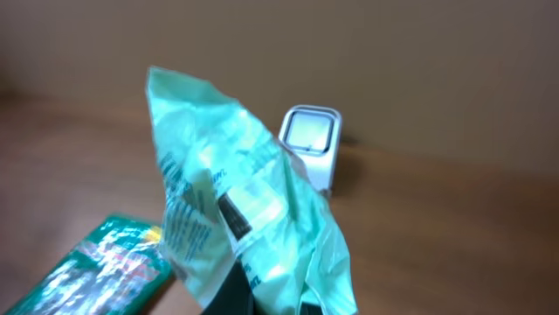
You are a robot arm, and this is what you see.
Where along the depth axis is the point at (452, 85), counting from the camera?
42.3 centimeters.
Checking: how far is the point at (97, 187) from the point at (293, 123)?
33.1 centimeters.
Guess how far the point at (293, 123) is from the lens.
44.5 centimeters.
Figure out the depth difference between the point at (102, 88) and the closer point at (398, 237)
29.6 centimeters.
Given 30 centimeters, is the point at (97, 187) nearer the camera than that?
Nope.
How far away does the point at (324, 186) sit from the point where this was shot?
41.8 centimeters.
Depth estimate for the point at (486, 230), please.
37.1 centimeters.
